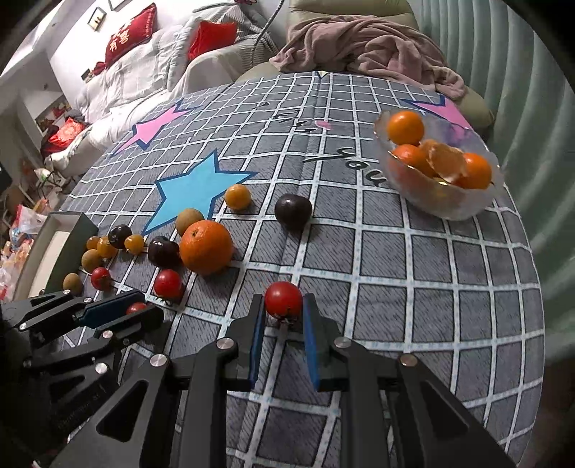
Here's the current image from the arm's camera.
| larger camera distance the small red cherry tomato located at column 283, row 300 or pixel column 342, row 201 | Pixel column 342, row 201. |
| 3D dist the small red cherry tomato located at column 283, row 300 to pixel column 342, row 201 | 103 mm. |
| depth of pixel column 256, row 61 | 800 mm. |
| camera-to-pixel column 277, row 72 distance | 602 mm. |
| pixel column 262, row 426 depth (from camera) | 97 mm. |
| pixel column 165, row 149 depth from viewpoint | 288 mm. |
